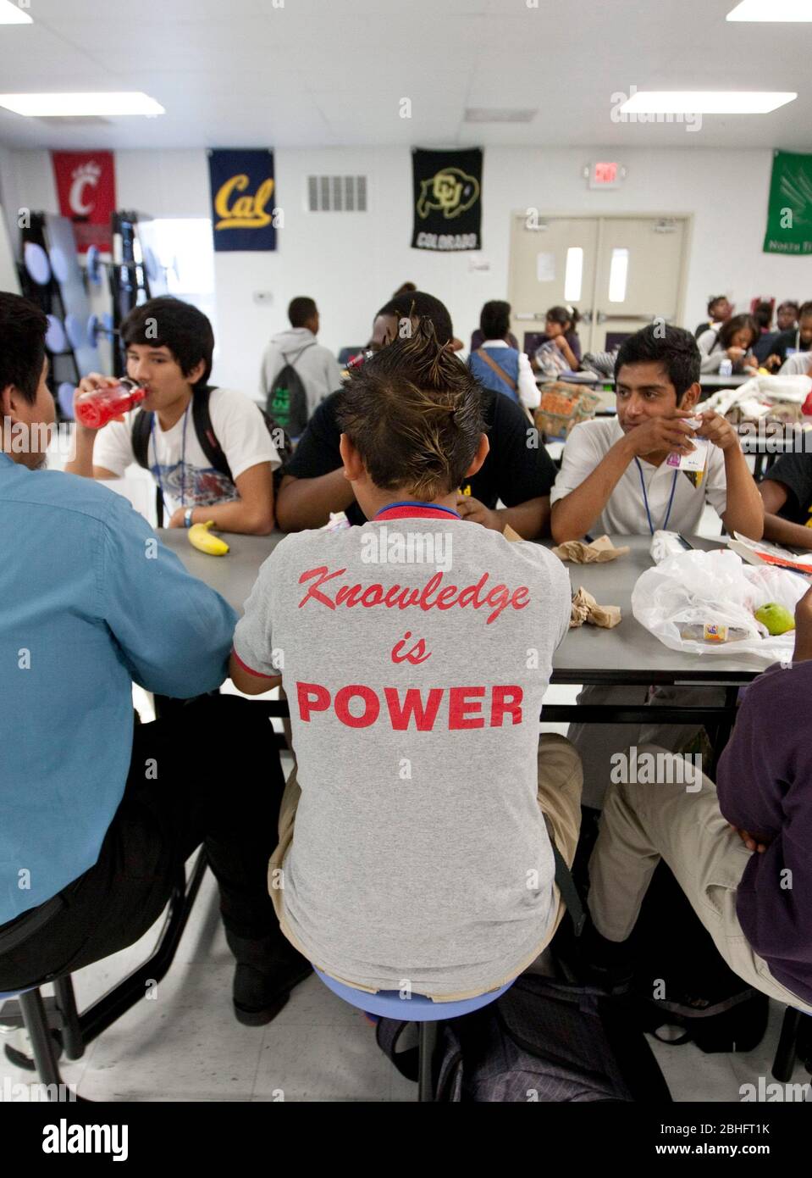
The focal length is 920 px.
<question>Exceeds 0.05 m in width: the red sports drink bottle?</question>
<answer>Yep.</answer>
<question>Find the distance between the white plastic grocery bag and the camera. Use meters. Use a full sentence.</question>
<answer>The white plastic grocery bag appears at a camera distance of 1.50 m.</answer>
<question>which one is more distant the lanyard at (181, 459) or the black backpack at (539, 1048)
Use a full sentence.</question>
<answer>Of the lanyard at (181, 459) and the black backpack at (539, 1048), the more distant from the viewpoint is the lanyard.</answer>
